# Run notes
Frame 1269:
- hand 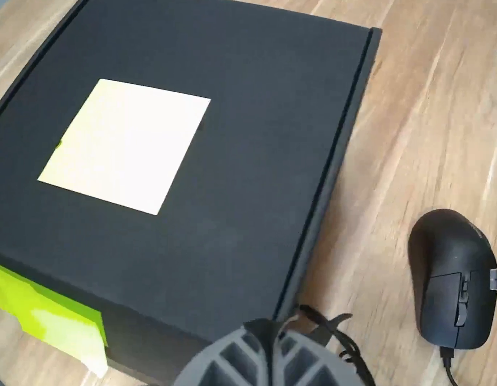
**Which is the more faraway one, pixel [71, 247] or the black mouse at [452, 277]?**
The black mouse at [452, 277].

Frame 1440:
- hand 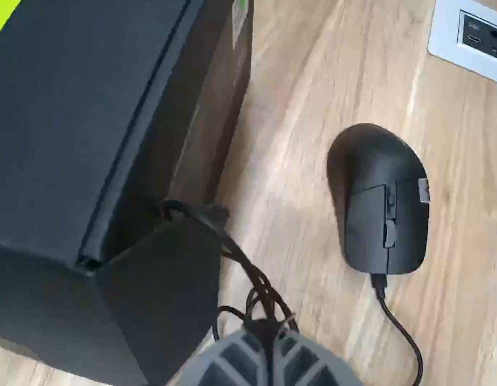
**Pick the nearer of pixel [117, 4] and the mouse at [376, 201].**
Pixel [117, 4].

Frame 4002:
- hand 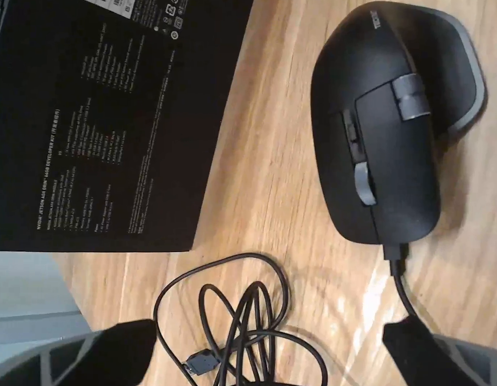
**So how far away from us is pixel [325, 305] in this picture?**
Approximately 0.192 m.

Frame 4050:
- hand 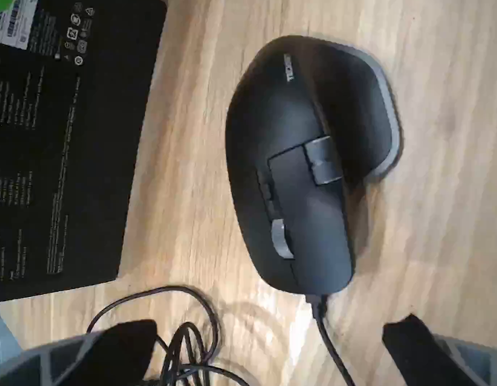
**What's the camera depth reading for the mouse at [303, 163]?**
Approximately 0.135 m.

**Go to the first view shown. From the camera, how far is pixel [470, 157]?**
Approximately 0.345 m.

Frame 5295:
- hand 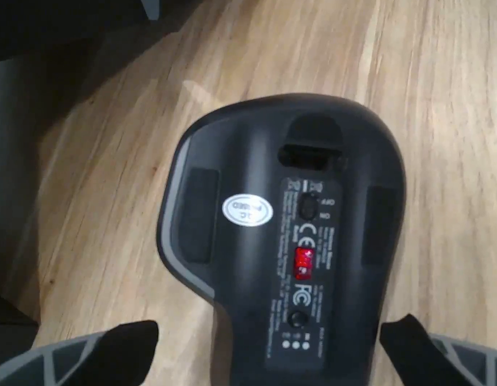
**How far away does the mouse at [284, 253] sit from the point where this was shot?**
Approximately 0.110 m.

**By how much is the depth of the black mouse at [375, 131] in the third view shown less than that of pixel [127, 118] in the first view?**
0.065 m.

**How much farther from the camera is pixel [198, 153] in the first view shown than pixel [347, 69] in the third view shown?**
0.041 m.

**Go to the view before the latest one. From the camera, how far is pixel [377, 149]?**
Approximately 0.155 m.

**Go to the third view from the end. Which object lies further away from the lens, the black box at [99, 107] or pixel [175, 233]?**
Pixel [175, 233].

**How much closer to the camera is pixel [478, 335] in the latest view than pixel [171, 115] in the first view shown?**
0.082 m.

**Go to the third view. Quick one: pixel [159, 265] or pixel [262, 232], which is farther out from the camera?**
Pixel [159, 265].

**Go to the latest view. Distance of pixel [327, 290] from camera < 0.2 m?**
Yes.

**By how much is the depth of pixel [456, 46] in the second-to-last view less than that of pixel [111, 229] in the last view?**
0.038 m.

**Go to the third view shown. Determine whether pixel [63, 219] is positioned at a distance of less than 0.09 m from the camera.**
No.

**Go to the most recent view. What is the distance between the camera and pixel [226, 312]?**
Approximately 0.109 m.

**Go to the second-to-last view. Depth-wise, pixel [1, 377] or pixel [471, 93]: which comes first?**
Pixel [1, 377].

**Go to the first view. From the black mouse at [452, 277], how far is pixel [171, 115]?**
Approximately 0.240 m.

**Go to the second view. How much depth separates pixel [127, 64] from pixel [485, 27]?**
Approximately 0.234 m.

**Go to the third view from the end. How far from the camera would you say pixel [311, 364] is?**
Approximately 0.193 m.

